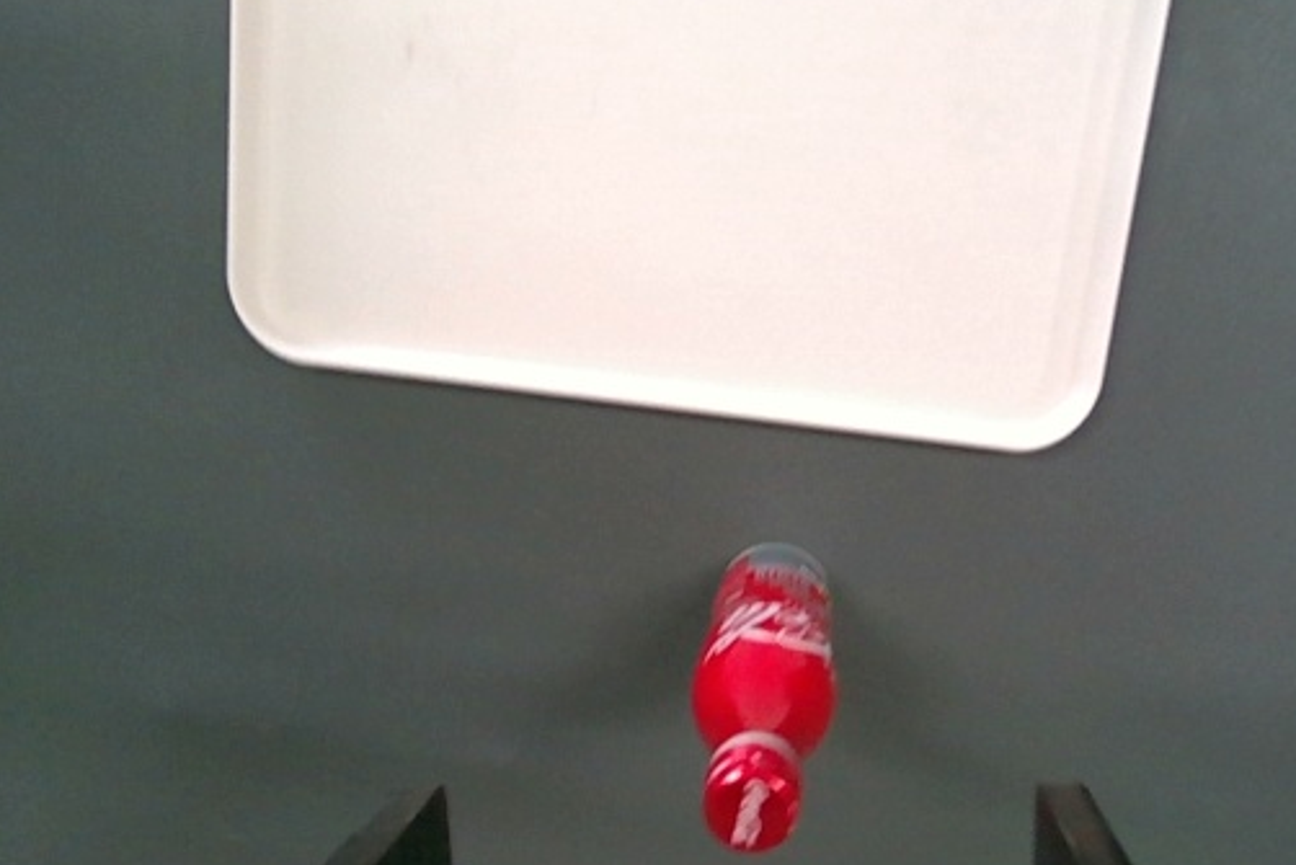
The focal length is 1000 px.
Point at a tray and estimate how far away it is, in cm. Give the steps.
Position in the image: (1093, 370)
Endpoints: (228, 145), (1142, 145)
Size in pixels = 1142 - 228 = 914 px
Actual size ≈ 38.9 cm
Depth = focal length * actual size / size in pixels = 1000 * 38.9 / 914 = 42.6 cm
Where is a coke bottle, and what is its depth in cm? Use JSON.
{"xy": [760, 695], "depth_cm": 32.5}
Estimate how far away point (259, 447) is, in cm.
44.7
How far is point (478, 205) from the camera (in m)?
0.43
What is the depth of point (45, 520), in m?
0.45
